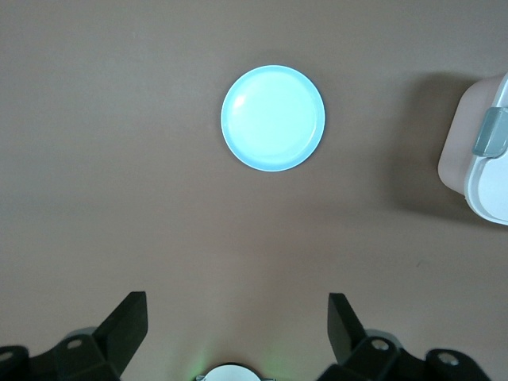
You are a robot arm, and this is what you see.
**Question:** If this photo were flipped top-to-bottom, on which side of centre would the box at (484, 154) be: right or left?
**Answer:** right

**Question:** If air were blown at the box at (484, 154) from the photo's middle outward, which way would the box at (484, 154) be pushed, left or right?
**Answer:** right

